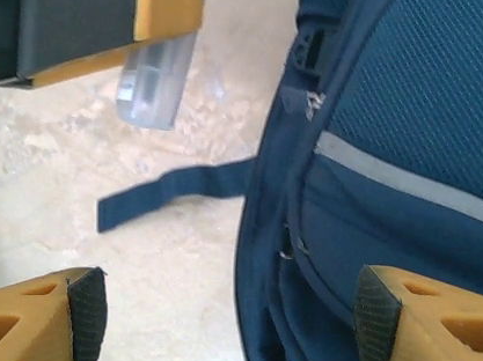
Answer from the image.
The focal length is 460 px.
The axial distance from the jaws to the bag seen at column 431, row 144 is 7 cm.
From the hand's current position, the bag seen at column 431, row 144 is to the right.
